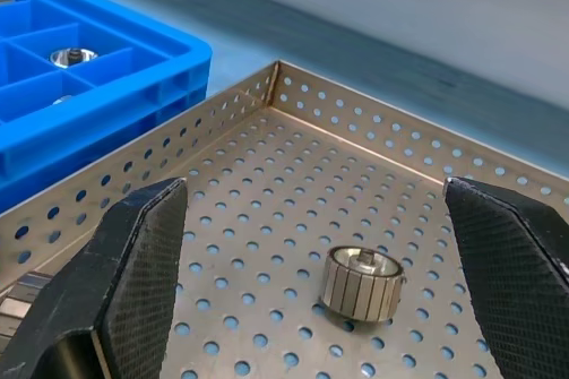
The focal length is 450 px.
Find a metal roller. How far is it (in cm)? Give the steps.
Pixel: (362, 280)
Edges: (324, 276), (399, 292)
Span in the image = sqrt((399 - 324)^2 + (292 - 276)^2) = 77 px
True span: about 3.5 cm
Depth = focal length * true span / span in the image = 450 * 3.5 / 77 = 20.5 cm
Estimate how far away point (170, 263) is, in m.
0.087
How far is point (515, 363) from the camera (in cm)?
7.4
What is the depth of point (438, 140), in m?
0.316
